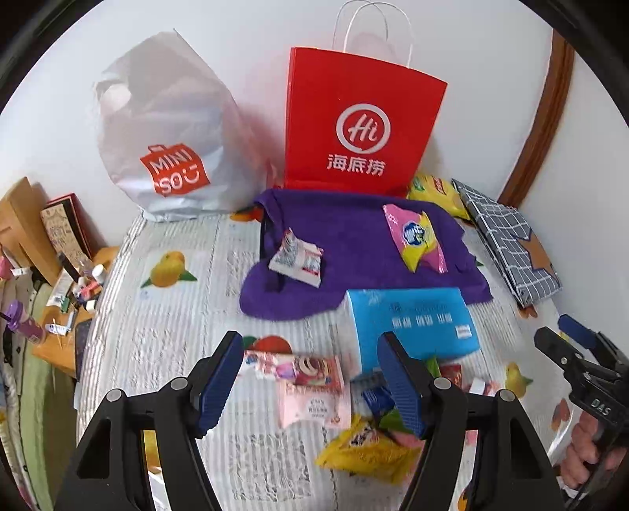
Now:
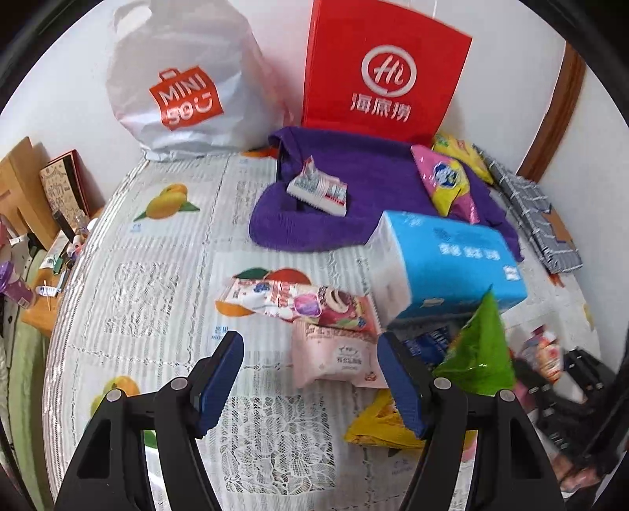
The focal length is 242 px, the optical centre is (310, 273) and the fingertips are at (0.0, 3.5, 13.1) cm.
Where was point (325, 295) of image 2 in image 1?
[299, 363]
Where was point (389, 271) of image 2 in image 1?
[350, 341]
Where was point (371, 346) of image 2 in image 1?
[336, 397]
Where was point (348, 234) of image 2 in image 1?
[321, 304]
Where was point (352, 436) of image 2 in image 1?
[321, 461]
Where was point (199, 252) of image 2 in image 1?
[201, 322]
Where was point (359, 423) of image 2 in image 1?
[327, 452]
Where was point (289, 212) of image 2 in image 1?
[271, 292]
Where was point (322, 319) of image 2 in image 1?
[297, 380]
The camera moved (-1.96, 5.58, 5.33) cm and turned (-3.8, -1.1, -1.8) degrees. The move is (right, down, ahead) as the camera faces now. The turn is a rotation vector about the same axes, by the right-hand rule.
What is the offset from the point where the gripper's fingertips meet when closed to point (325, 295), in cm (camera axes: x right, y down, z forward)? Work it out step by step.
Same point in image 1: (299, 363)
Lens distortion: too large to triangulate
Estimated depth ≈ 17.6 cm
Right of the camera = (x − centre x) × depth / focal length = (325 − 310) × 17.6 / 242 = 1.1 cm
Down from the camera = (y − centre y) × depth / focal length = (295 − 273) × 17.6 / 242 = 1.6 cm
From the fingertips = (right, down, depth) − fingertips = (1.1, 1.6, 17.6) − (0.0, 3.5, 13.1) = (1.1, -1.9, 4.5) cm
If I closed now, would that point be between the fingertips? no
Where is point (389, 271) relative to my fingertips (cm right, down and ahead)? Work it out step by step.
Same point in image 1: (350, 341)
Lens distortion: too large to triangulate
Estimated depth ≈ 18.2 cm
Right of the camera ≈ 6.2 cm
Down from the camera ≈ -0.2 cm
From the fingertips = (right, down, depth) − fingertips = (6.2, -0.2, 18.2) − (0.0, 3.5, 13.1) = (6.2, -3.7, 5.1) cm
If I closed now, would that point be between the fingertips? no
